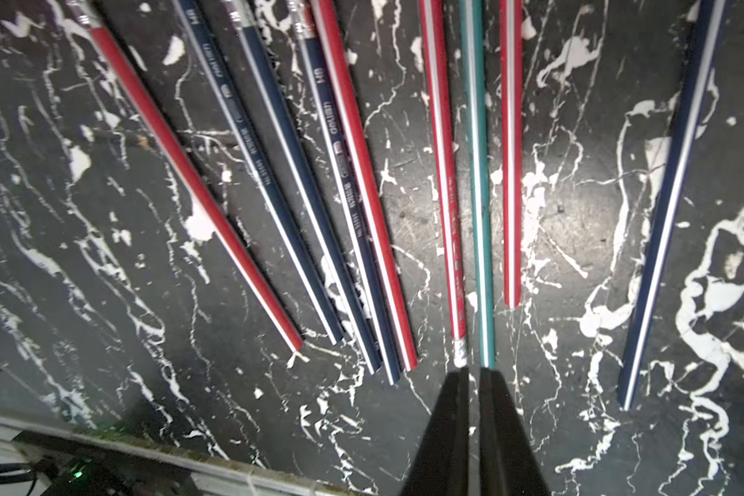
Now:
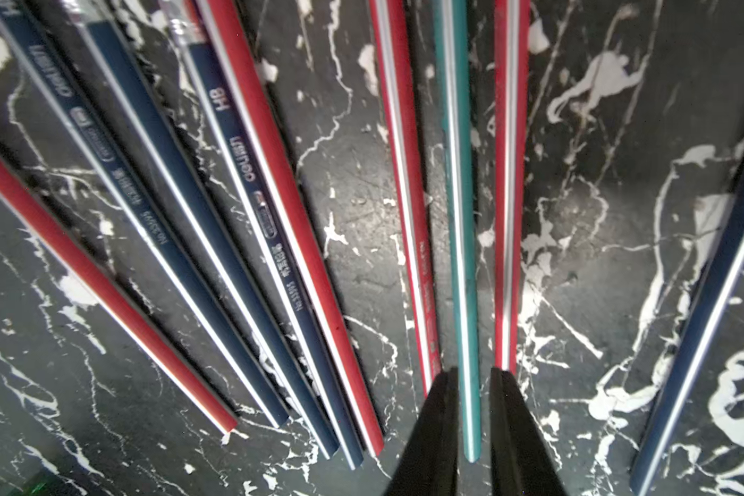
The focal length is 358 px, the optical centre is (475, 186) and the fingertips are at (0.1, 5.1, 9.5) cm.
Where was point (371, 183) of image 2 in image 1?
[415, 136]
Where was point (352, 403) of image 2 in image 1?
[395, 322]
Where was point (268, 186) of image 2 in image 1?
[346, 137]
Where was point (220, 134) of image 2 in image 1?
[318, 99]
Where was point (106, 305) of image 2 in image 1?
[220, 235]
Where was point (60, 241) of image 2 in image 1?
[195, 185]
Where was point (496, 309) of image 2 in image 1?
[505, 236]
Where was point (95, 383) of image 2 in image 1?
[197, 310]
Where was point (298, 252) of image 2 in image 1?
[362, 189]
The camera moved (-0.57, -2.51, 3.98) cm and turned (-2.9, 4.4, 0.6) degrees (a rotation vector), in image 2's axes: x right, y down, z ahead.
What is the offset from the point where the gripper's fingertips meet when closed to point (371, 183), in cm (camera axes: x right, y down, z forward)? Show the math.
Match in image 1: (415, 136)
Lens distortion: small
With the camera's turn undone = (415, 136) rotated by (2.9, -4.4, -0.6) degrees = (385, 117)
Disparity in y = 117 − 183 = -66 px
Pixels from centre = 117 − 186 = -69 px
Depth = (focal length × move down − pixels from centre × move ahead) ÷ disparity = (358 × (-2.51) − (-69) × 3.98) ÷ (-66) = (-898.58 − (-274.62)) ÷ (-66) = -623.96 ÷ (-66) = 9.5 cm
Right of the camera = (x − centre x) × depth ÷ focal length = (371 − 475) × 9.5 ÷ 358 = -2.8 cm
Down from the camera = (y − centre y) × depth ÷ focal length = (183 − 186) × 9.5 ÷ 358 = -0.1 cm
From the fingertips = (right, down, depth) − fingertips = (-2.8, -0.1, 9.5) − (0.1, 5.1, 9.5) = (-2.9, -5.2, 0.0) cm
Would the fingertips close on that exact spot? no
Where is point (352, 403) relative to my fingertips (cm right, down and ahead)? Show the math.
Match in image 1: (395, 322)
Lens distortion: small
With the camera's turn undone = (395, 322) rotated by (2.9, -4.4, -0.6) degrees = (369, 305)
Disparity in y = 305 − 403 = -98 px
Pixels from centre = 305 − 186 = 119 px
Depth = (focal length × move down − pixels from centre × move ahead) ÷ disparity = (358 × (-2.51) − 119 × 3.98) ÷ (-98) = (-898.58 − 473.62) ÷ (-98) = -1372.2 ÷ (-98) = 14.0 cm
Right of the camera ≈ -4.8 cm
Down from the camera ≈ 7.9 cm
From the fingertips = (right, down, depth) − fingertips = (-4.8, 7.9, 14.0) − (0.1, 5.1, 9.5) = (-4.9, 2.8, 4.5) cm
Would the fingertips close on that exact spot? no
